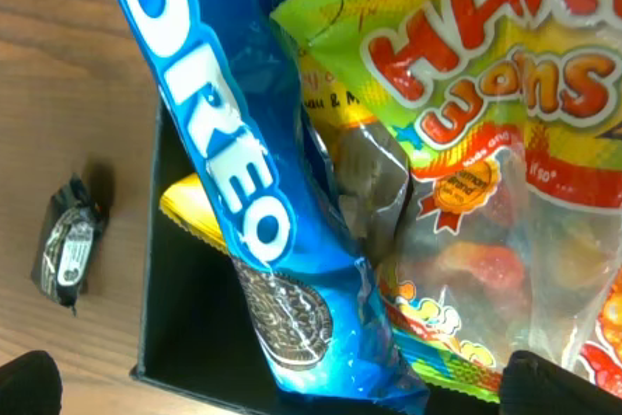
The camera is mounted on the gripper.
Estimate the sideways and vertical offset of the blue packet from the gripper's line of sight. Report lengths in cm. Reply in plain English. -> Relative to where the gripper currently aims, the blue packet lies 1.6cm to the left and 6.3cm up.
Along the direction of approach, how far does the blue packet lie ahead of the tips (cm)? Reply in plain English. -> Measured along the approach axis, the fingertips are short of the blue packet by 4.9cm.
